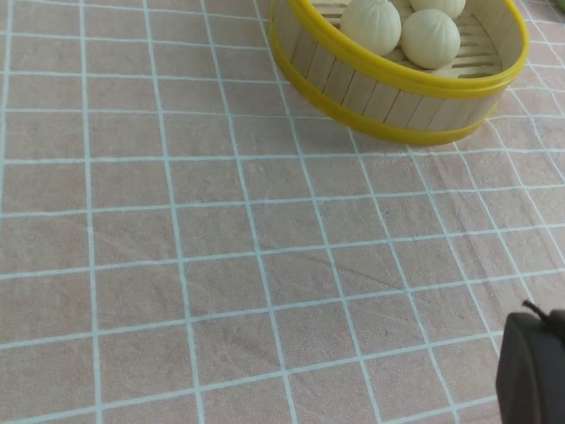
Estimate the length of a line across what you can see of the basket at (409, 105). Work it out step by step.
True size ~ 19.6 cm
Edges: (283, 72), (518, 72)
Size in the image = 518 - 283 = 235 px
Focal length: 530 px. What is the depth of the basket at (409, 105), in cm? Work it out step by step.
Distance = focal length * true size / size in the image = 530 * 19.6 / 235 = 44.2 cm
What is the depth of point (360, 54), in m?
0.391
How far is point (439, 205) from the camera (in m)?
0.434
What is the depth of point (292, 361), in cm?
31.9
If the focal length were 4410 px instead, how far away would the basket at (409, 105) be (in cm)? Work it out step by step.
Distance = focal length * true size / size in the image = 4410 * 19.6 / 235 = 367.8 cm
